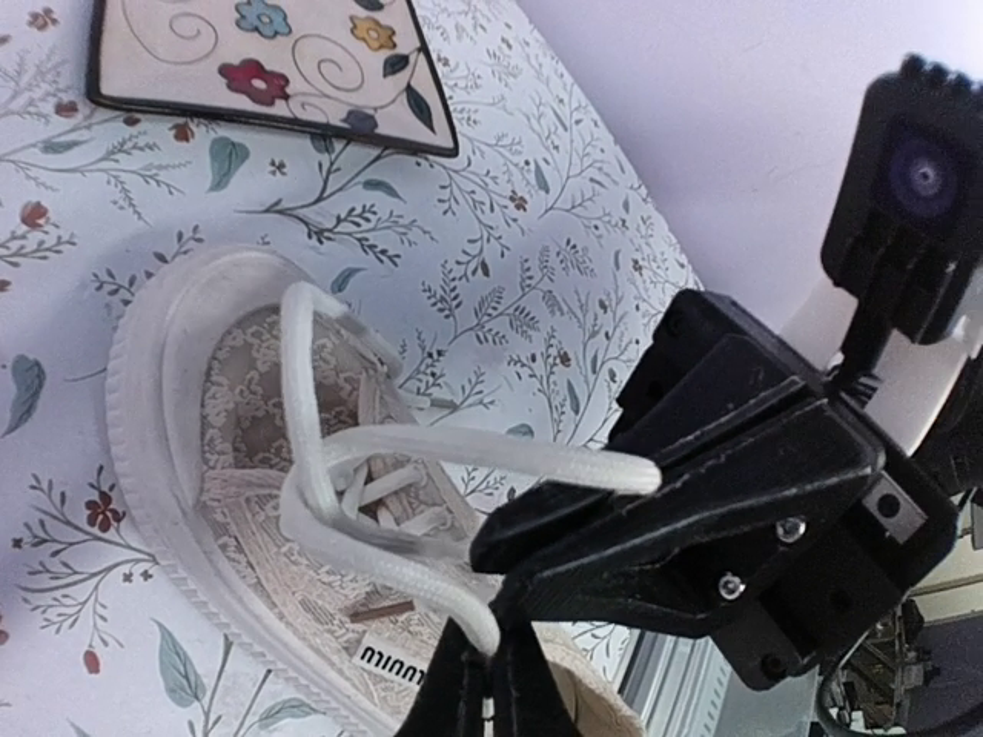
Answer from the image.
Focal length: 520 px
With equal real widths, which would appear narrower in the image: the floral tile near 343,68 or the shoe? the floral tile
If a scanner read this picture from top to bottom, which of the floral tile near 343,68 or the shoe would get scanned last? the shoe
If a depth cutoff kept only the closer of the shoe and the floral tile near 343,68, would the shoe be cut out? no
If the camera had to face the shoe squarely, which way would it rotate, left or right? left
